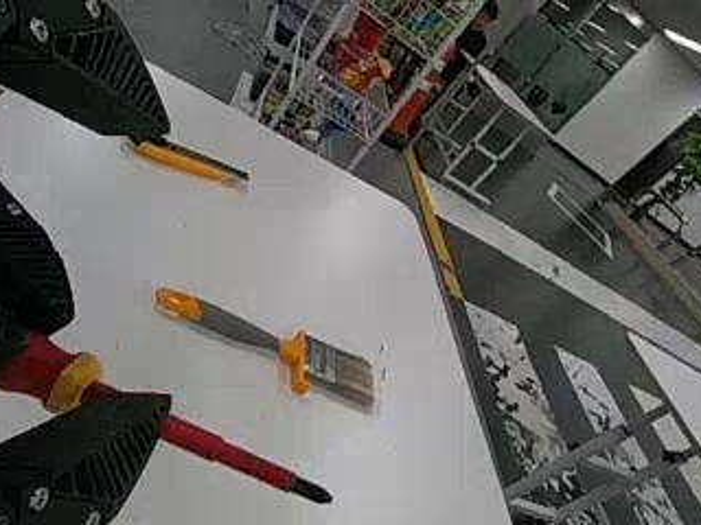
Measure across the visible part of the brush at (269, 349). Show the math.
Actual size ~ 22.4 cm
Endpoints: (155, 299), (374, 395)
Apparent size = sqrt((374 - 155)**2 + (395 - 299)**2) = 239 px
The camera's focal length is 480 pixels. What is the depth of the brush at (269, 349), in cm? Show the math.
Distance = focal length * actual size / apparent size = 480 * 22.4 / 239 = 45.0 cm
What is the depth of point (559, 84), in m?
7.378
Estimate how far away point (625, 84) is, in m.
7.343
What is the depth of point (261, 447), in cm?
37.5
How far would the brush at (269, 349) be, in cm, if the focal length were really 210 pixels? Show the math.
Distance = focal length * actual size / apparent size = 210 * 22.4 / 239 = 19.7 cm
